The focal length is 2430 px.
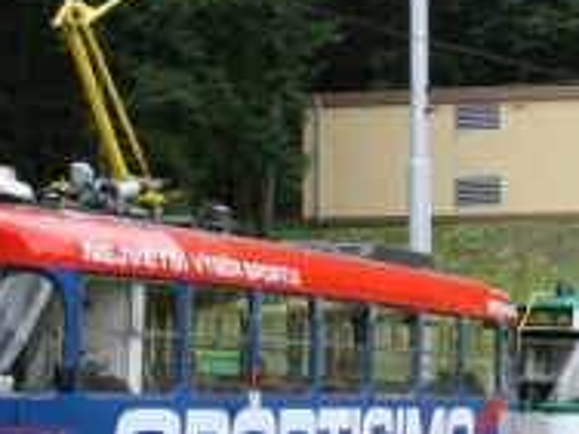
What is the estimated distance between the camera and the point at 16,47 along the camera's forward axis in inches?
1968

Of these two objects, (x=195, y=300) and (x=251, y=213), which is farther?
(x=251, y=213)

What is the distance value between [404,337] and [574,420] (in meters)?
5.24

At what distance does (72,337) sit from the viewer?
16.6 m

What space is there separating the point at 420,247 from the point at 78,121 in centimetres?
1977

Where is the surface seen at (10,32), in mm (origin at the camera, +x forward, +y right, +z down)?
(49428, -5614, -3731)

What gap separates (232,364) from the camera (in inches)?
744

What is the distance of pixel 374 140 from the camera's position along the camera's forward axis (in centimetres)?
5383

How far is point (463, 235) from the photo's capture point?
163 ft

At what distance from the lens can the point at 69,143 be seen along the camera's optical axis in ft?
161

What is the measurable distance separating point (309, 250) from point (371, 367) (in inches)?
61.2

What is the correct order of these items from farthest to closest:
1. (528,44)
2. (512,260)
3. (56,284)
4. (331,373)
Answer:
(528,44) → (512,260) → (331,373) → (56,284)

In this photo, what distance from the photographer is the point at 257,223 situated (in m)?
54.5

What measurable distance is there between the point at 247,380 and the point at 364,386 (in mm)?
2474

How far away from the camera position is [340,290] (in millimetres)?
20871

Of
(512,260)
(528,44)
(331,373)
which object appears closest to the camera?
(331,373)

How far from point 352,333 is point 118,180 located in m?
2.46

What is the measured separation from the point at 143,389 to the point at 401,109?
3619 centimetres

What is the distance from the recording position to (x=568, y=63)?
66.5m

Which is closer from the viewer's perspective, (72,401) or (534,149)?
(72,401)

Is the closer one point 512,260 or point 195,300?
point 195,300

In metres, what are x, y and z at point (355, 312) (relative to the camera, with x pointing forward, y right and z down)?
(21.22, 0.58, 0.83)

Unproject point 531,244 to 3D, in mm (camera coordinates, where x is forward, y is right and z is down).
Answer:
(49044, 4900, 563)
